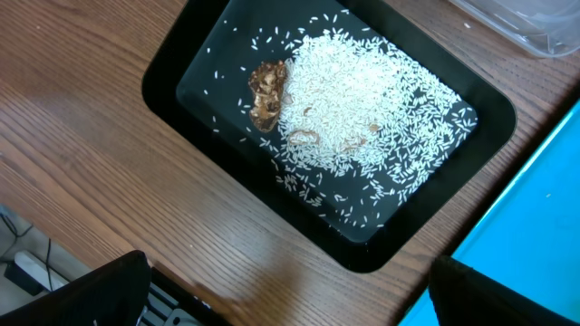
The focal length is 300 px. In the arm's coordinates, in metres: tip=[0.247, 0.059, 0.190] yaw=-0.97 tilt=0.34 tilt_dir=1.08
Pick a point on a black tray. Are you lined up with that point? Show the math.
Black tray: pixel (361, 248)
Spot straight below the gripper: (322, 169)
Gap right in the picture ≈ 0.040 m
Gap up in the picture ≈ -0.076 m
Picture right, in the arm's axes = (cos(yaw), sin(yaw)) = (cos(-0.97), sin(-0.97)) = (0.565, -0.825)
Picture up, in the arm's axes = (-sin(yaw), cos(yaw)) = (0.825, 0.565)
Move = gap right × picture right + gap up × picture up = 0.040 × (0.565, -0.825) + (-0.076) × (0.825, 0.565) = (-0.040, -0.076) m
Target = tip + move = (0.247, 0.059) + (-0.040, -0.076) = (0.207, -0.017) m
Distance to move = √((-0.040)² + (-0.076)²) = 0.086 m
Lined up (within 0.02 m)? 0.086 ≥ 0.02, so no
